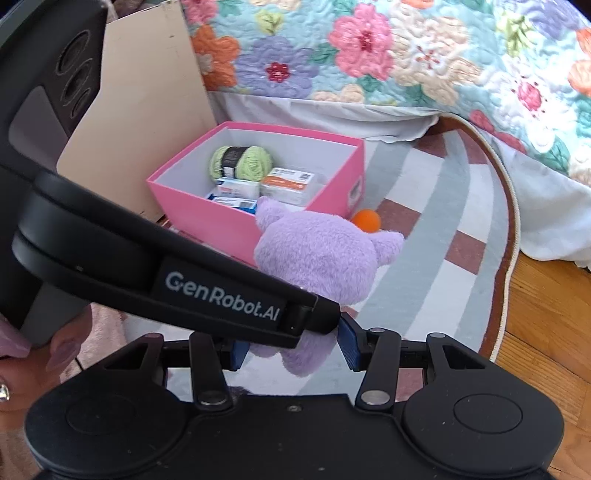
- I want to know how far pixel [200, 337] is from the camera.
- roughly 8.9 cm
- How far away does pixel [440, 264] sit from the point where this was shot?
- roughly 34.6 cm
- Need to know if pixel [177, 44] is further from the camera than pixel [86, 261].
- yes
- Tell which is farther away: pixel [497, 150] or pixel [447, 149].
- pixel [447, 149]
